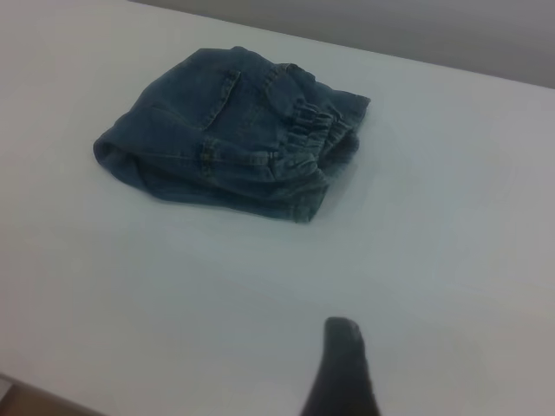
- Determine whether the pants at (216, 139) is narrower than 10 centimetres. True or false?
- False
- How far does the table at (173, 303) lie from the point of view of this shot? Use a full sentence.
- The depth of the table at (173, 303) is 50.3 centimetres.
